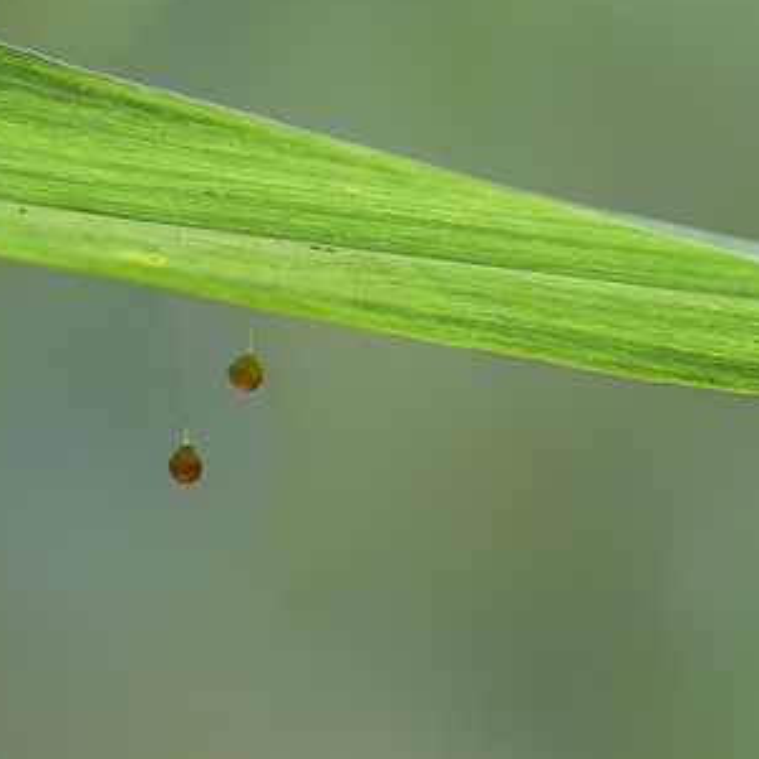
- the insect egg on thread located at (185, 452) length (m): 0.018
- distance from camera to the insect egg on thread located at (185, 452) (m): 0.068
